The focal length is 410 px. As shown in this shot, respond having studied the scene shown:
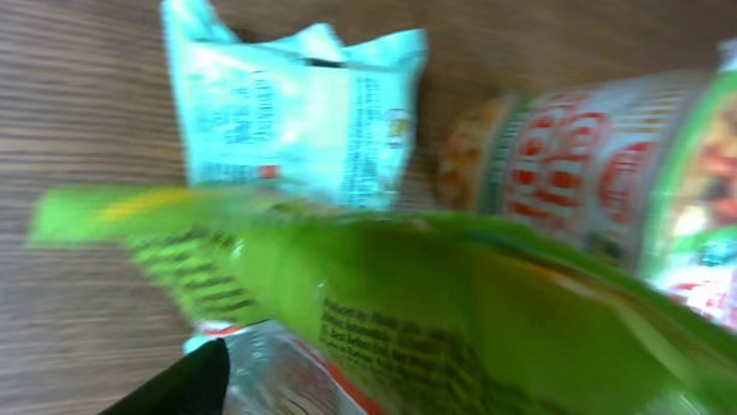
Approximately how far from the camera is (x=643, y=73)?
247 millimetres

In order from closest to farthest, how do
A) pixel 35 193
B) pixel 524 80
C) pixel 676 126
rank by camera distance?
pixel 676 126 → pixel 35 193 → pixel 524 80

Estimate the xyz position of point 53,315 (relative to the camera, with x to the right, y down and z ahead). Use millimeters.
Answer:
(-110, 38, 138)

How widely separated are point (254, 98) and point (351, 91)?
0.032m

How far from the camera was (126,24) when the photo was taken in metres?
0.130

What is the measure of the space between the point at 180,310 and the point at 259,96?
90 mm

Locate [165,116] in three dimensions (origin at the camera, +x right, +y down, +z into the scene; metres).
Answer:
(-0.071, -0.032, 0.140)

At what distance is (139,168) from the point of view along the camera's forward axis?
14.0 centimetres

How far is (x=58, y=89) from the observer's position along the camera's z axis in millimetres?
126

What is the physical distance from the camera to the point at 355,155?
0.475 feet

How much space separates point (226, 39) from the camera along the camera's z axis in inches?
5.37

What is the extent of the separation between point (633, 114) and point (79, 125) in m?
0.168

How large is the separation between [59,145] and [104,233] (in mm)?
32

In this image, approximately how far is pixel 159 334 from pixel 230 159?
0.257 feet

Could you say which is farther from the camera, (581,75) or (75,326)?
(581,75)

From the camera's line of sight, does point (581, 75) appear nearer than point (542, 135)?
No

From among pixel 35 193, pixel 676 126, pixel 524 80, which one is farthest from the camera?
pixel 524 80

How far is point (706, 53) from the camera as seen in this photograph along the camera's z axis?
269mm

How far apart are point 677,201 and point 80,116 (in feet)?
0.577

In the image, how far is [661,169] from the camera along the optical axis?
0.333ft

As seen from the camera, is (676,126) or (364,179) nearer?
(676,126)

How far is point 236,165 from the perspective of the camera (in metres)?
0.133

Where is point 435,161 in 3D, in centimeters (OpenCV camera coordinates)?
(3.2, -2.2, 19.4)
